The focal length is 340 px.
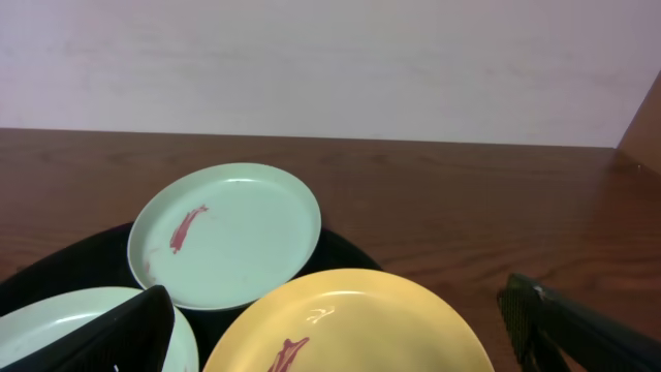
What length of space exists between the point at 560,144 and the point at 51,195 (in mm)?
837

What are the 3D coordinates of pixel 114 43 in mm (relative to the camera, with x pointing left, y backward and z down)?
(338, -526, -223)

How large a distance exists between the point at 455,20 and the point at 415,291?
45.1 centimetres

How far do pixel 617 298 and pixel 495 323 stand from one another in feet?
0.45

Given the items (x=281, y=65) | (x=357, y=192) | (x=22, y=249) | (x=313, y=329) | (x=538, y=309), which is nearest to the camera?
(x=538, y=309)

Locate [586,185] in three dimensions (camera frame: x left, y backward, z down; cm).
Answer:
(-40.0, -51.3, 0.1)

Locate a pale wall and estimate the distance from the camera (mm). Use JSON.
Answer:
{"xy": [331, 62], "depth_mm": 554}

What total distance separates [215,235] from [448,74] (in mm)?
462

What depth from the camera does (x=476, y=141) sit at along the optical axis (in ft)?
2.09

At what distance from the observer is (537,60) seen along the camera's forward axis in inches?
21.99

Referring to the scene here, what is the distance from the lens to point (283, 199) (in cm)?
36.7

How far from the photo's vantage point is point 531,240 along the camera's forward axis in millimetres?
390

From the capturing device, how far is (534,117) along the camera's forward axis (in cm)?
61.3

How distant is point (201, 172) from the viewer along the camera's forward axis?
37.3 centimetres

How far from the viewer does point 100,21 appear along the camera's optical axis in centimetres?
50.8

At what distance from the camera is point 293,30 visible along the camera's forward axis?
526 millimetres

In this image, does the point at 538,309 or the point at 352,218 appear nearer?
the point at 538,309

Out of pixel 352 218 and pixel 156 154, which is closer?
pixel 352 218
